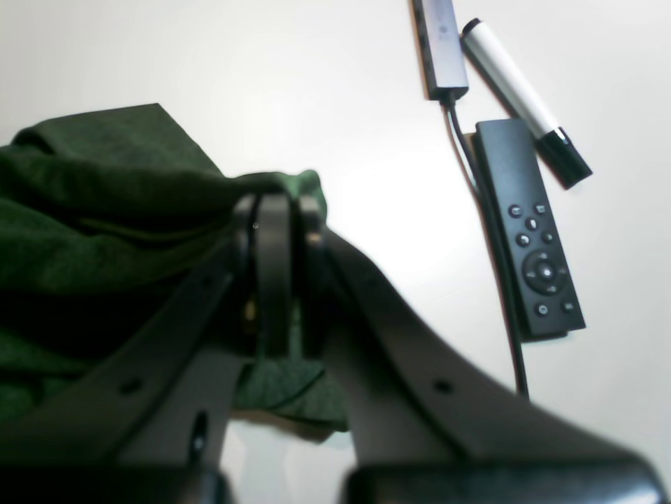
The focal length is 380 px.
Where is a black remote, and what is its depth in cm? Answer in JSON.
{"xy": [504, 170], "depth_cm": 26.9}
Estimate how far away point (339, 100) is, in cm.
28.1
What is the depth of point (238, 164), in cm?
25.9
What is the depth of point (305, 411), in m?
0.216
